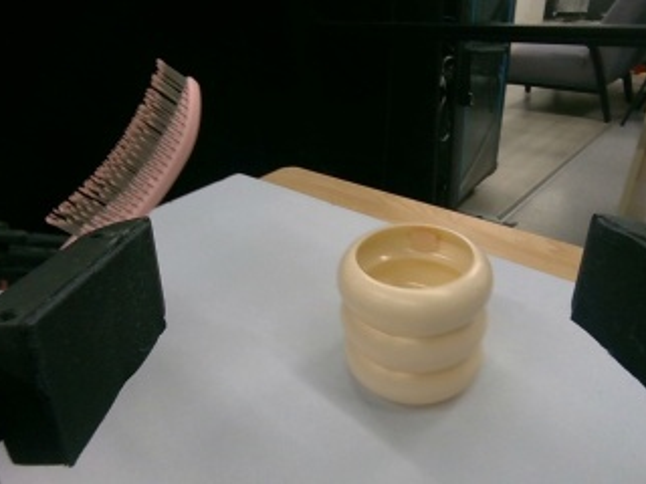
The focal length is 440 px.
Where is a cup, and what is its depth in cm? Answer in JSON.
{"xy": [414, 311], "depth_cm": 26.1}
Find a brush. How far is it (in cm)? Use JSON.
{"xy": [138, 148], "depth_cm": 26.6}
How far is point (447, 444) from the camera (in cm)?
28.0
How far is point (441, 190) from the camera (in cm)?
176.4
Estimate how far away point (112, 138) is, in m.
1.151
